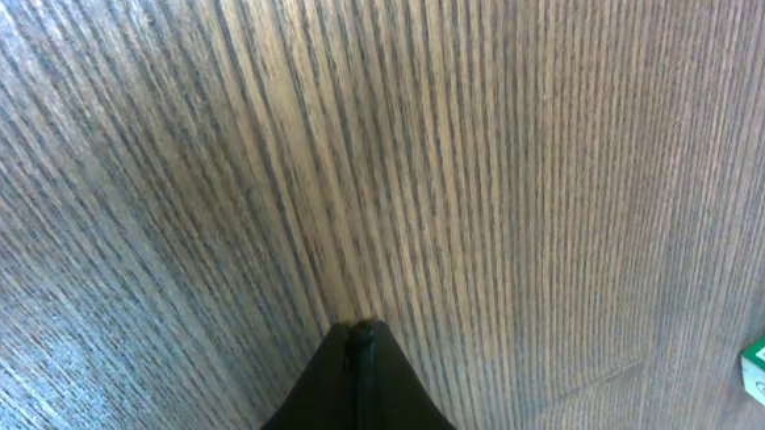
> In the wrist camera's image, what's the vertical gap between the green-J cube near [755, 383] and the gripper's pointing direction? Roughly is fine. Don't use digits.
Down sixty-nine millimetres
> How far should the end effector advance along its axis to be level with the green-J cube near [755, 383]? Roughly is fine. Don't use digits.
Forty-eight millimetres
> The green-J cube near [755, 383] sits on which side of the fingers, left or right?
Right
